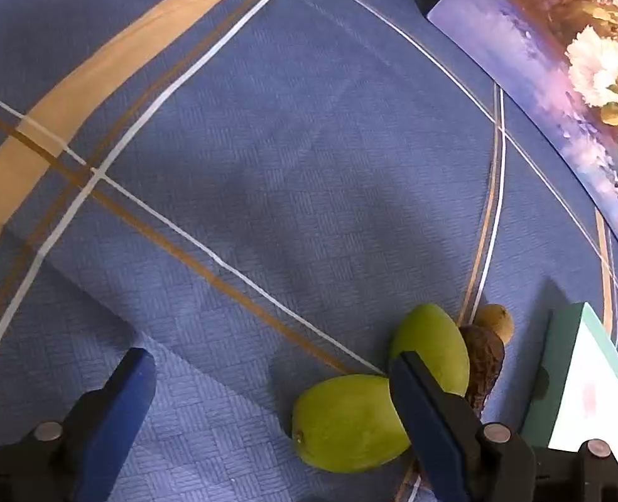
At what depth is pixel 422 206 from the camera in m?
0.207

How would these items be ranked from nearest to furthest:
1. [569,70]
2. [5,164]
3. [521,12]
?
[5,164] < [521,12] < [569,70]

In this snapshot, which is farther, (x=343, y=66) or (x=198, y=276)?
(x=343, y=66)

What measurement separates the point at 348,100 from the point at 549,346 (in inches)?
8.38

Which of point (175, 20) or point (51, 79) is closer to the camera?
point (51, 79)

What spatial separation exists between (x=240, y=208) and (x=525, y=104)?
31.2cm

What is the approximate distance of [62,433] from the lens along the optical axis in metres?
0.059

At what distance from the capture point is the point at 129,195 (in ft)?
0.451

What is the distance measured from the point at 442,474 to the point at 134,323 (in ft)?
0.363

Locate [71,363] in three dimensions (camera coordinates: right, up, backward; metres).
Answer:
(-0.082, -0.040, -0.112)

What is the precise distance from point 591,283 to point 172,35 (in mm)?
389

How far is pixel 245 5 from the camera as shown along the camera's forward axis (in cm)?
19.2

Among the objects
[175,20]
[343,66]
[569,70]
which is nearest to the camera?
[175,20]

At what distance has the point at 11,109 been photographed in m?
0.120

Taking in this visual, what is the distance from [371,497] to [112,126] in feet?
0.660

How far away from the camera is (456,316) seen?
20.0cm

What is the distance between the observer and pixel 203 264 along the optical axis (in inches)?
5.70

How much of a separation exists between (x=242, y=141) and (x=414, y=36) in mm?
190

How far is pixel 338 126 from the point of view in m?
0.195

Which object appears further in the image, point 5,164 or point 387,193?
point 387,193

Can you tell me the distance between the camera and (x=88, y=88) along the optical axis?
13.9 cm

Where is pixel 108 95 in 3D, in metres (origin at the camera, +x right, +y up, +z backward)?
(-0.086, 0.068, -0.142)

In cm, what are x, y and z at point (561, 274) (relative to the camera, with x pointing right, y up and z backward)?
(21.0, -2.0, -26.9)
